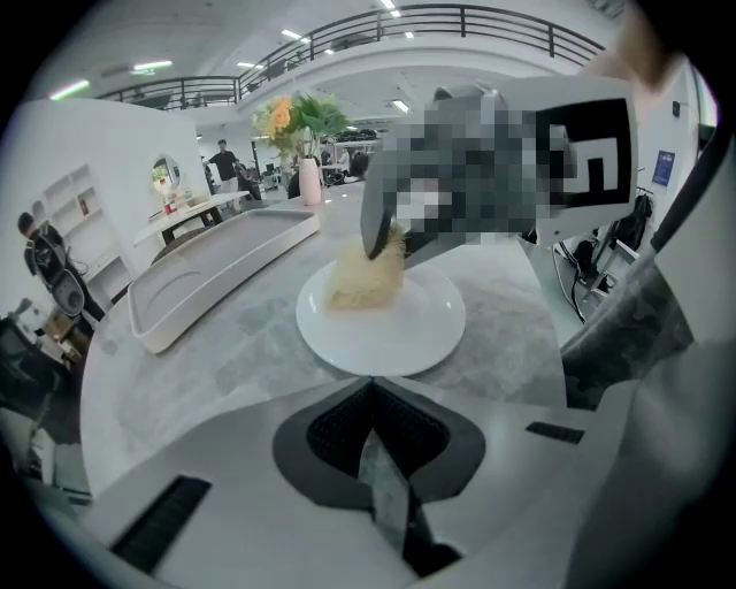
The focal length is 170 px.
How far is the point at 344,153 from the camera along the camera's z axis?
2.855 metres

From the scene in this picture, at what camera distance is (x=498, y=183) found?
8.4 cm

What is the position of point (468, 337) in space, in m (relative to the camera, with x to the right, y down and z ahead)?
(0.088, 0.040, 0.140)

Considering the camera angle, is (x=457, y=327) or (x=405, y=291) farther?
(x=405, y=291)

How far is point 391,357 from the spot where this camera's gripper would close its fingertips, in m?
0.015

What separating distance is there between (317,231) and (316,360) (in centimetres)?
25.0

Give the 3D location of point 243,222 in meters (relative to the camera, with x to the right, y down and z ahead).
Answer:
(-0.296, -0.165, 0.339)

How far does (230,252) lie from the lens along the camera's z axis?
9.39 inches

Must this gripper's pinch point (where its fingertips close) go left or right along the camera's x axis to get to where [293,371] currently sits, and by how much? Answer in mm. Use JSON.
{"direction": "left", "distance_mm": 64}

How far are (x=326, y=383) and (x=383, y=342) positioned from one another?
0.172ft

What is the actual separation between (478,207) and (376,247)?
0.282ft

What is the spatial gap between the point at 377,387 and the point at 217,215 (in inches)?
52.54

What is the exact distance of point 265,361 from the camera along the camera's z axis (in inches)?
4.73

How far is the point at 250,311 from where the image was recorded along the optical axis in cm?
15.8

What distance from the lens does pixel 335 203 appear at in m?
0.460

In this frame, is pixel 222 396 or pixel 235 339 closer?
pixel 222 396

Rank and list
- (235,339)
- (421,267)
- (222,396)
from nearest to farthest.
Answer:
(222,396), (235,339), (421,267)

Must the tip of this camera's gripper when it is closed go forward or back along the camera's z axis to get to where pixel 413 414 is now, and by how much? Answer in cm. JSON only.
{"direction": "back", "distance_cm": 3.9}

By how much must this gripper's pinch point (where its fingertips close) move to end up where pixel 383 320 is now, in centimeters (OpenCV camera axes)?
(0.4, -2.9, 4.0)

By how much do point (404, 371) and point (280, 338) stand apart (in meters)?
0.105

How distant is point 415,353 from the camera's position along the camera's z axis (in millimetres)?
122

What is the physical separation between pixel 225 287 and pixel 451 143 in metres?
0.247

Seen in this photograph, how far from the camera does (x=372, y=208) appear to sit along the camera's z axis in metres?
0.122

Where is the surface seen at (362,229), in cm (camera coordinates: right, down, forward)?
(-0.6, -5.2, 13.6)

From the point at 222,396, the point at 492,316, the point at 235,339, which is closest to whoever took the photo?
the point at 222,396

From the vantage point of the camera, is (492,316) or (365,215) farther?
(492,316)

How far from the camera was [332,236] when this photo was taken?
0.942 feet
